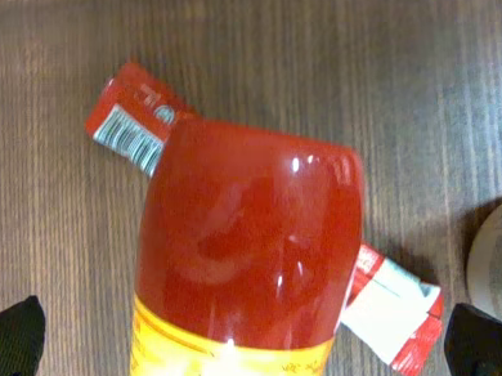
Which horizontal direction in the camera image points from the orange bottle at (252, 216) toward the packet at (393, 312): left or right? Answer in JSON. Answer: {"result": "right"}
If a vertical line swept across the image from left to right, which would it hit last: the packet at (393, 312) or the orange bottle at (252, 216)? Answer in JSON. Answer: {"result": "the packet"}
In a NumPy image array indexed as img[row, col] with row 0 at the top, is the row index of the packet at (393, 312) larger than that of the orange bottle at (252, 216)? Answer in JSON. Answer: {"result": "yes"}
